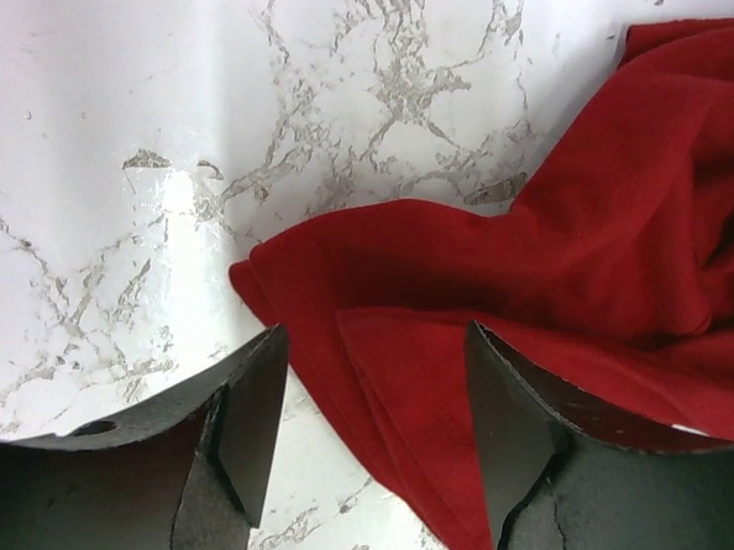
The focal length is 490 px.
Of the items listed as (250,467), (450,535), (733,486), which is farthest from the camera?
(450,535)

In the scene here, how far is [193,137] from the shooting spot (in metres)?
0.163

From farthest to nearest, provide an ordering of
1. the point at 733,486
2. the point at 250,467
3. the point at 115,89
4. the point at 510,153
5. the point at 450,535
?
the point at 450,535 > the point at 510,153 > the point at 115,89 > the point at 250,467 > the point at 733,486

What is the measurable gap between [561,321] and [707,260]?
62mm

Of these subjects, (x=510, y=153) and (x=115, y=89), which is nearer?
(x=115, y=89)

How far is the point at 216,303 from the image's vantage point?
0.177 metres

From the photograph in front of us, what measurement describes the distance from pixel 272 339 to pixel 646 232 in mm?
146

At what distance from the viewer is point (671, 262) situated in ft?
0.610

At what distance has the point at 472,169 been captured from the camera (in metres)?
0.182

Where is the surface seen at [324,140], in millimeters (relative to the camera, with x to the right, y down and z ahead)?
(-15, -47, 170)

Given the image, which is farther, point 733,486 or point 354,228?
point 354,228

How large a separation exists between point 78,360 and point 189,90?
0.335 ft

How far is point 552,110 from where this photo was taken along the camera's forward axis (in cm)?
18.2

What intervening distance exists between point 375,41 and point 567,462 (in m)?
0.147

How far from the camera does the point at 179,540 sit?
71mm

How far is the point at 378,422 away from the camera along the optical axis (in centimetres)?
18.7

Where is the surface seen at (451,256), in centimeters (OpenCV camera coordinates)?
(2.8, -0.6, 16.2)

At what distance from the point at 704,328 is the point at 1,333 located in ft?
0.892

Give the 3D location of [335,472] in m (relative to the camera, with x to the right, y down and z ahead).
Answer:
(-0.013, 0.083, 0.203)

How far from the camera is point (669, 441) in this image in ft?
0.201

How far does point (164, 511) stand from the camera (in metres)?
0.066

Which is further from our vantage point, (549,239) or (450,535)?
(450,535)

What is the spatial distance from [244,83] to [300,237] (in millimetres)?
55
